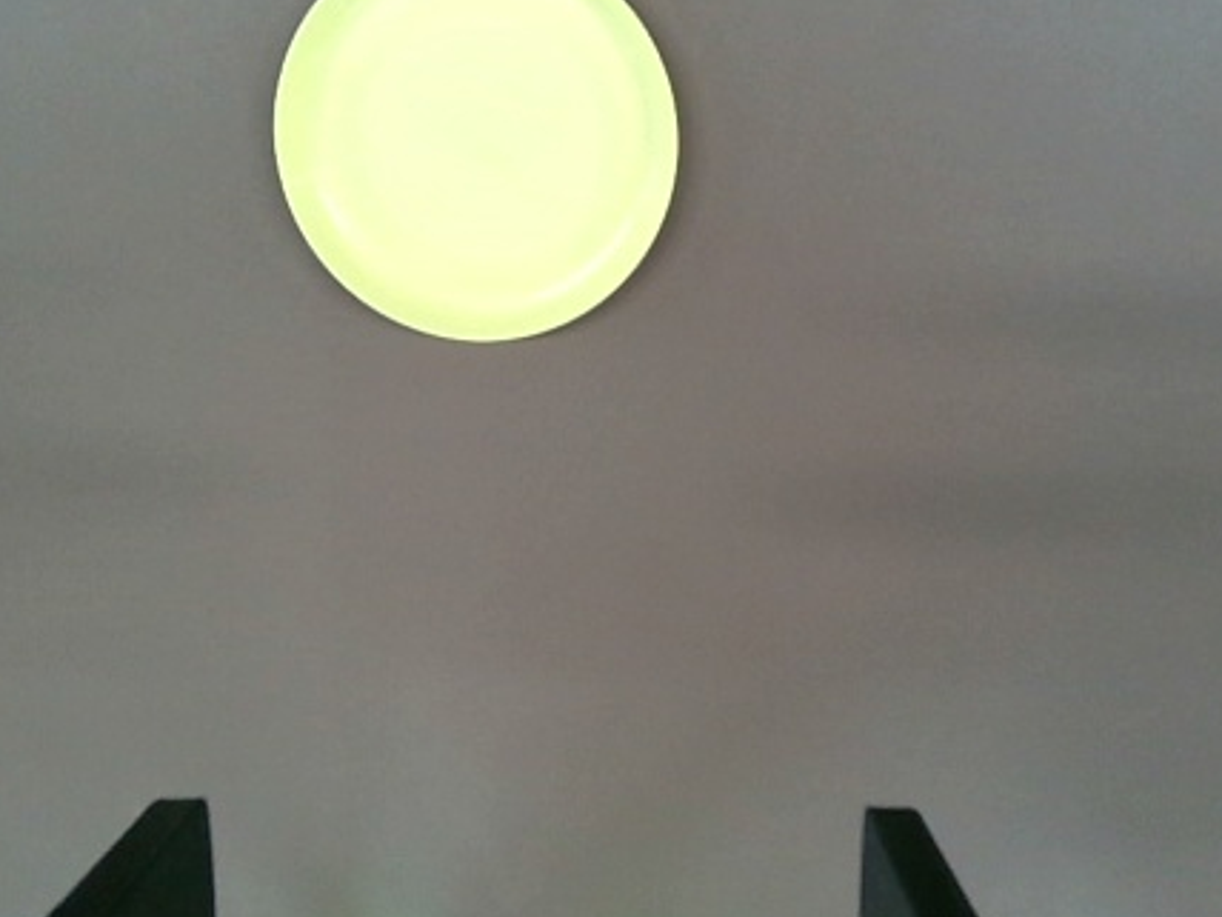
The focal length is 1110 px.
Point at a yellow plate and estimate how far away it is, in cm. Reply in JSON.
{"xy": [478, 115], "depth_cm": 51.5}
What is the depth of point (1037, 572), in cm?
60.2
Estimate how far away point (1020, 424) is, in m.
0.573
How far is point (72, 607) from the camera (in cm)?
60.7
